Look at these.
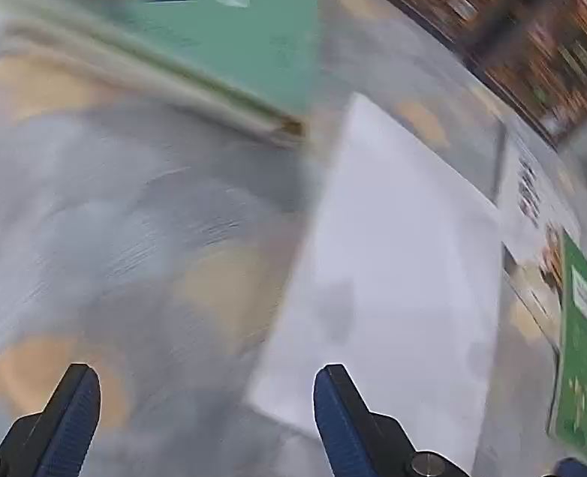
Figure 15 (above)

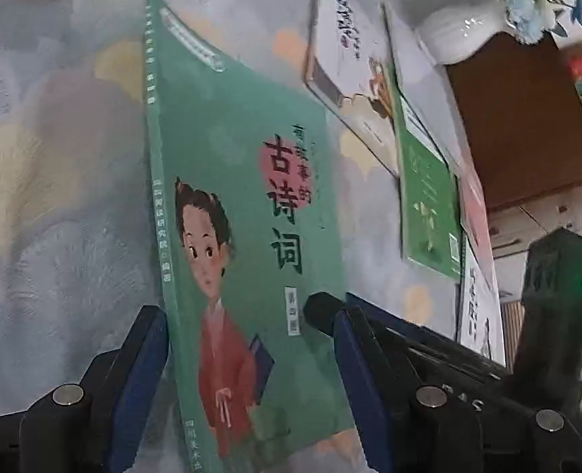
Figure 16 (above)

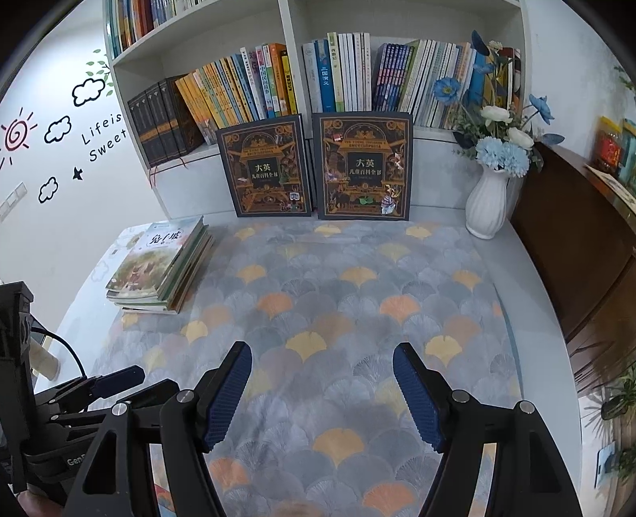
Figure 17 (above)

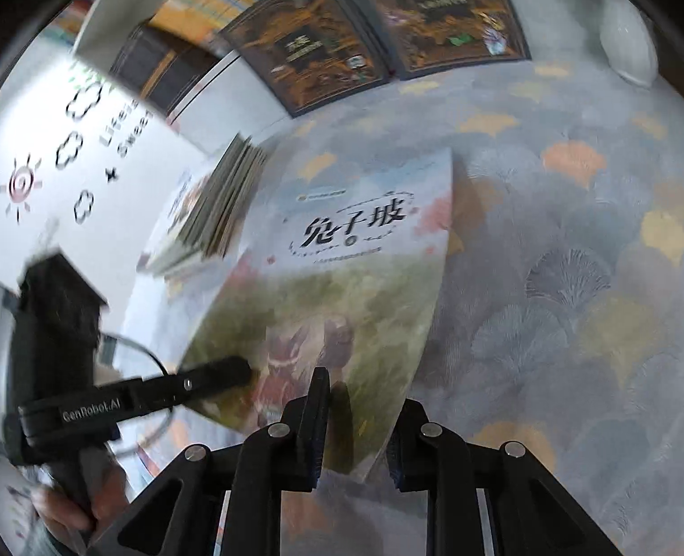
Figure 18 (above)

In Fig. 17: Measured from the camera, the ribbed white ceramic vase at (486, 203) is 402 mm away.
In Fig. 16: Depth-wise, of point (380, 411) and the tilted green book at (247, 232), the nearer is point (380, 411).
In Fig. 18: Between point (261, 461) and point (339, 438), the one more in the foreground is point (261, 461).
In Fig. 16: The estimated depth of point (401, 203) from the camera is 379 mm.
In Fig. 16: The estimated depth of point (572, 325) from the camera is 159 mm.
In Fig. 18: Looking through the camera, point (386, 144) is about 230 mm away.
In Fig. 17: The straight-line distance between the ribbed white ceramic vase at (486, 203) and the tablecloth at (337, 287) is 346 mm.
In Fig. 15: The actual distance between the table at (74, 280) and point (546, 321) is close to 397 mm.
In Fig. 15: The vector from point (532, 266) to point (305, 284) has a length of 270 mm.
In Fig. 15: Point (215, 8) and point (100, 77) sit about 73 mm from each other.
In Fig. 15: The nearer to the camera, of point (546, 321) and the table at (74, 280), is the table at (74, 280).
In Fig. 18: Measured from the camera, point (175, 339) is 294 mm away.
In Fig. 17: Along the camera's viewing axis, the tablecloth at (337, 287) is 404 mm out.
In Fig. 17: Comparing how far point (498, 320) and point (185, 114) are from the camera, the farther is point (185, 114).
